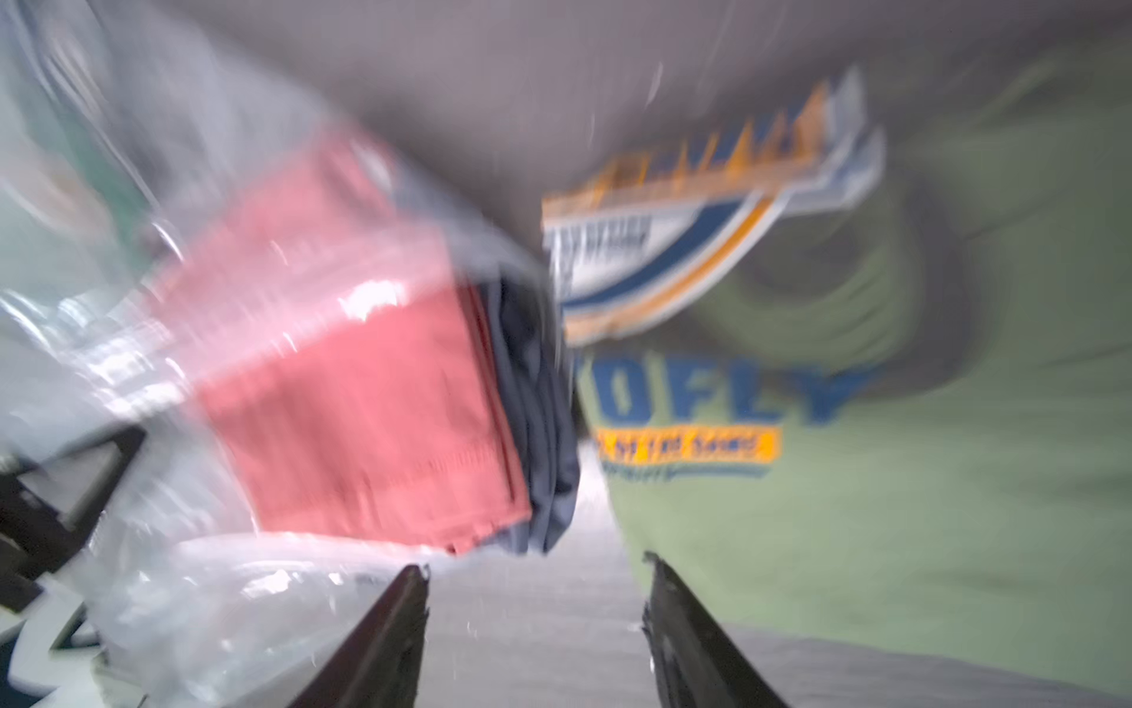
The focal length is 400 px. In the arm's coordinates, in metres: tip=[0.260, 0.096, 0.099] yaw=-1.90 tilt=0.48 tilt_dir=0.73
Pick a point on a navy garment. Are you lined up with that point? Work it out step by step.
Navy garment: pixel (532, 387)
Spot straight below the gripper: (625, 458)
Error right in the picture ≈ -0.041 m
Error up in the picture ≈ 0.021 m
Picture right, in the arm's axes = (cos(yaw), sin(yaw)) = (cos(-1.90), sin(-1.90)) = (-0.323, -0.946)
Picture up, in the arm's axes = (-sin(yaw), cos(yaw)) = (0.946, -0.323)
Move = error right * picture right + error up * picture up = -0.041 * (-0.323, -0.946) + 0.021 * (0.946, -0.323) = (0.033, 0.032) m
New position = tip + move = (0.260, 0.096) + (0.033, 0.032) = (0.293, 0.128) m
Length of the move = sqrt(0.033^2 + 0.032^2) = 0.046 m
Lined up (within 0.02 m)? 0.046 >= 0.02, so no
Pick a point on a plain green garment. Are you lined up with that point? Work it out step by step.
Plain green garment: pixel (933, 524)
Spot straight below the gripper: (625, 458)
Error right in the picture ≈ 0.097 m
Error up in the picture ≈ -0.005 m
Picture right, in the arm's axes = (cos(yaw), sin(yaw)) = (cos(-1.90), sin(-1.90)) = (-0.323, -0.946)
Picture up, in the arm's axes = (-sin(yaw), cos(yaw)) = (0.946, -0.323)
Move = error right * picture right + error up * picture up = 0.097 * (-0.323, -0.946) + (-0.005) * (0.946, -0.323) = (-0.036, -0.090) m
New position = tip + move = (0.260, 0.096) + (-0.036, -0.090) = (0.224, 0.006) m
Length of the move = sqrt((-0.036)^2 + (-0.090)^2) = 0.097 m
Lined up (within 0.02 m)? 0.097 >= 0.02, so no
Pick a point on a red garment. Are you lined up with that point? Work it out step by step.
Red garment: pixel (363, 431)
Spot straight below the gripper: (625, 458)
Error right in the picture ≈ -0.112 m
Error up in the picture ≈ 0.000 m
Picture right, in the arm's axes = (cos(yaw), sin(yaw)) = (cos(-1.90), sin(-1.90)) = (-0.323, -0.946)
Picture up, in the arm's axes = (-sin(yaw), cos(yaw)) = (0.946, -0.323)
Move = error right * picture right + error up * picture up = -0.112 * (-0.323, -0.946) + 0.000 * (0.946, -0.323) = (0.036, 0.106) m
New position = tip + move = (0.260, 0.096) + (0.036, 0.106) = (0.296, 0.202) m
Length of the move = sqrt(0.036^2 + 0.106^2) = 0.112 m
Lined up (within 0.02 m)? 0.112 >= 0.02, so no
